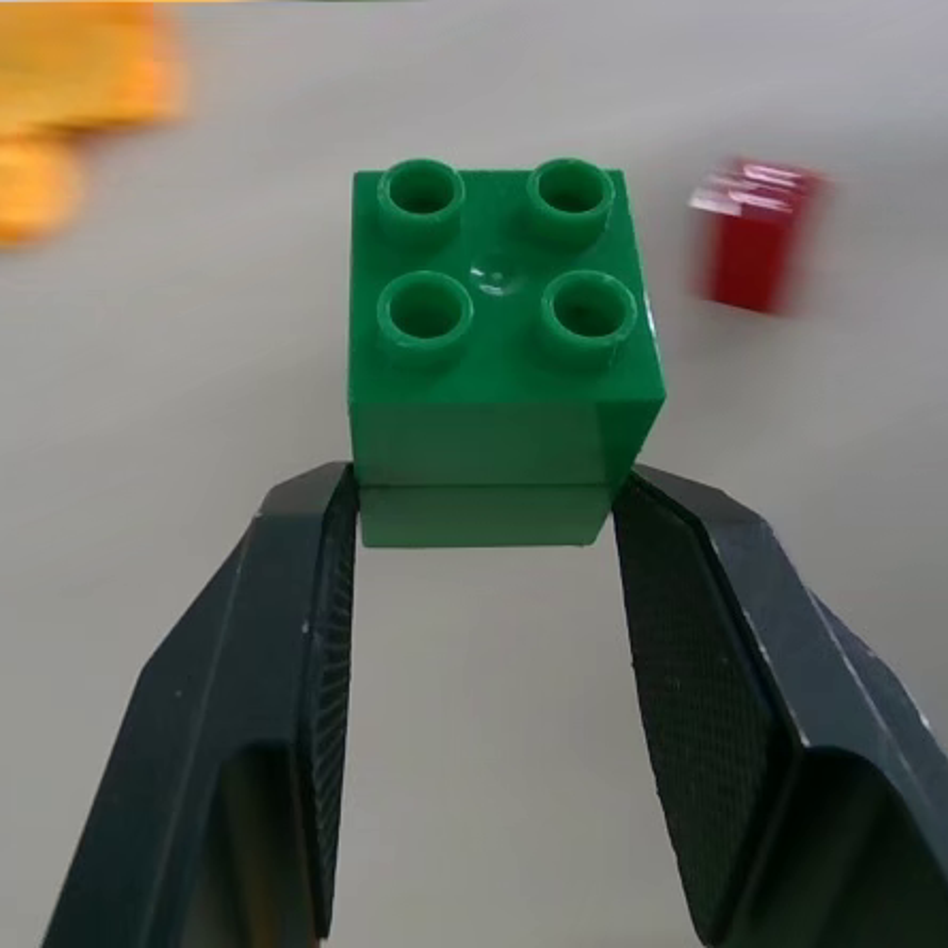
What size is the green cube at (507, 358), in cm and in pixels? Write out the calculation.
Real span ≈ 4.6 cm
Edges: (507, 171), (507, 544)
Span in pixels = 544 - 171 = 373 px
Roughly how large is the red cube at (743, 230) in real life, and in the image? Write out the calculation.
Real span ≈ 4.7 cm
Edges: (720, 302), (766, 164)
Span in pixels = sqrt((766 - 720)^2 + (302 - 164)^2) = 145 px
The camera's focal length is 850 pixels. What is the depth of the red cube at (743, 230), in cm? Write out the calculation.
Distance = focal length * real span / span in pixels = 850 * 4.7 / 145 = 27.6 cm
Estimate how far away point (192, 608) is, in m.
0.071
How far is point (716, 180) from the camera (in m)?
0.337
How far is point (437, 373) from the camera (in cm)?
8.7
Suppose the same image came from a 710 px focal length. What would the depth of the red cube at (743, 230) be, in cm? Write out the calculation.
Distance = focal length * real span / span in pixels = 710 * 4.7 / 145 = 23.0 cm
